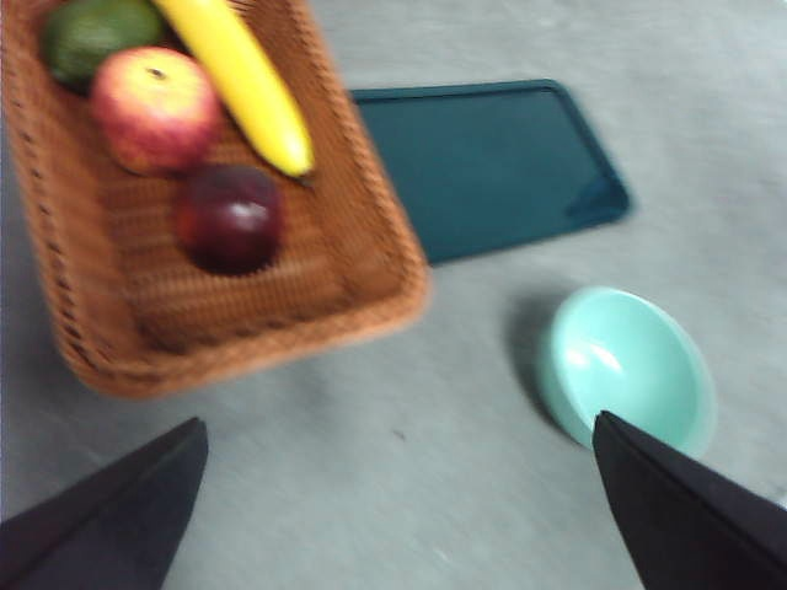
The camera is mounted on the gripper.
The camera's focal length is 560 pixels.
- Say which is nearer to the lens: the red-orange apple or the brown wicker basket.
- The red-orange apple.
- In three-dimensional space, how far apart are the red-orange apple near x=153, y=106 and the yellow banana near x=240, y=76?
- Roughly 7.4 cm.
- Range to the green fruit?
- Roughly 33.2 cm.
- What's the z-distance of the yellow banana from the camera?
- Roughly 36.4 cm.
